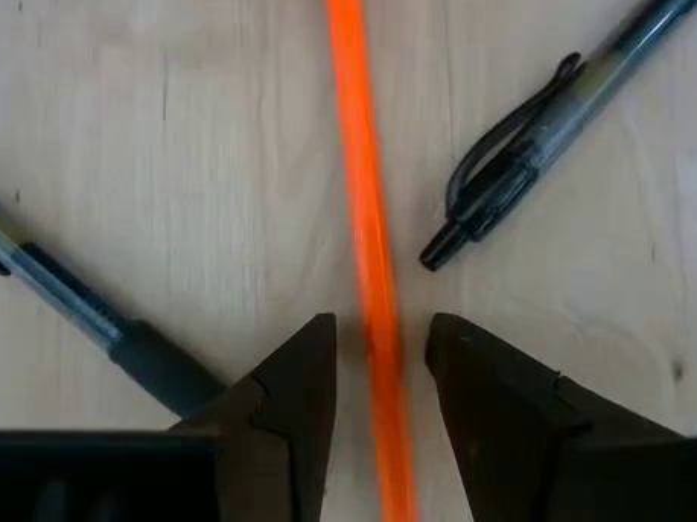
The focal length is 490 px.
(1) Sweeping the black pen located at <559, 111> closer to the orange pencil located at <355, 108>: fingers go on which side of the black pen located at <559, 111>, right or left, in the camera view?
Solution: Right.
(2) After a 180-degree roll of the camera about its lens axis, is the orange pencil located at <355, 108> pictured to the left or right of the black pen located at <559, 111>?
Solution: Right.
